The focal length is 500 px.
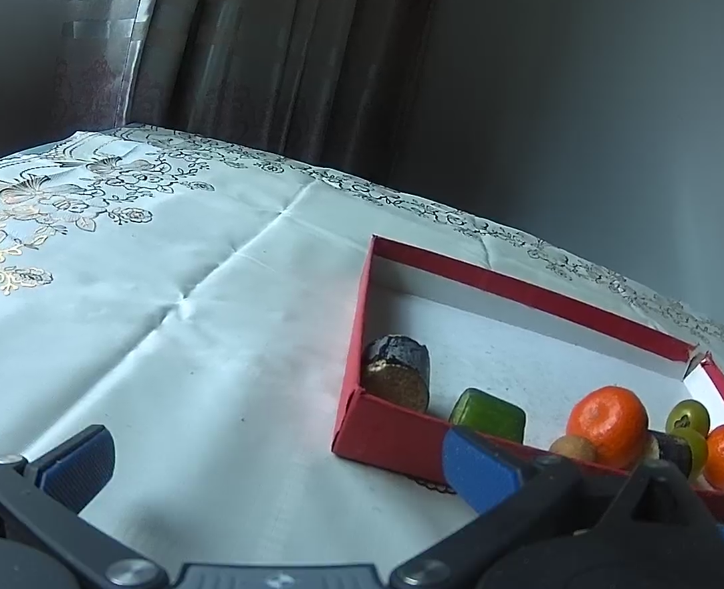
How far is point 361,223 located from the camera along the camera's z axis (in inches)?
18.41

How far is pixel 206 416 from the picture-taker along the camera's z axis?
0.190 m

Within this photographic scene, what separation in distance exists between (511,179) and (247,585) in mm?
1251

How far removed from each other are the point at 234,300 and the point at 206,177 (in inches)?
9.70

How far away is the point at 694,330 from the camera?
21.88 inches

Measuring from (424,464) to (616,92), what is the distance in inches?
45.14

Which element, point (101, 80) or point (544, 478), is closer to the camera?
point (544, 478)

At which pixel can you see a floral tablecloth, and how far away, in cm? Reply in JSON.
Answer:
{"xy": [25, 300], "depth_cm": 21.3}

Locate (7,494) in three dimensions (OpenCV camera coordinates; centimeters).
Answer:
(-6.3, 3.7, 6.8)

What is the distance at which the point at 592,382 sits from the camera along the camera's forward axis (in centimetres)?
32.4

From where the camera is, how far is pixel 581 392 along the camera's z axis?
0.307m

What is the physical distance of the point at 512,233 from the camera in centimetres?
62.8

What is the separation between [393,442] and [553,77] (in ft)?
3.824

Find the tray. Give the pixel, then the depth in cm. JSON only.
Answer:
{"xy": [380, 433], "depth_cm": 18.7}

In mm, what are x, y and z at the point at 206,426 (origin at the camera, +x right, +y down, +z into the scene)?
(-60, 52, 186)

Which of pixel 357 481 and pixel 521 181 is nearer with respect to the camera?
pixel 357 481

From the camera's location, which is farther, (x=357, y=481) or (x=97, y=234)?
(x=97, y=234)

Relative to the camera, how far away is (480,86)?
1180mm

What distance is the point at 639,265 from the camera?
1056mm
